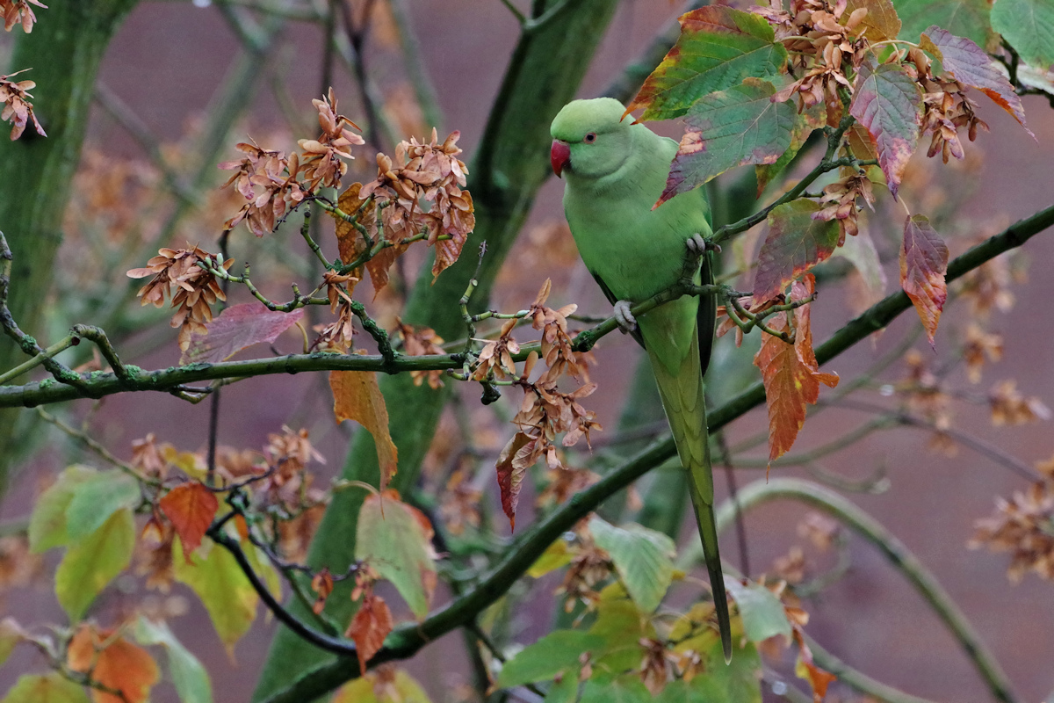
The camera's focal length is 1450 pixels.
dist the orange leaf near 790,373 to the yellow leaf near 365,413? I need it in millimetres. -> Around 252 mm, point to point.
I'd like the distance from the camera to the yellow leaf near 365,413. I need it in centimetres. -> Roughly 87.3 cm.
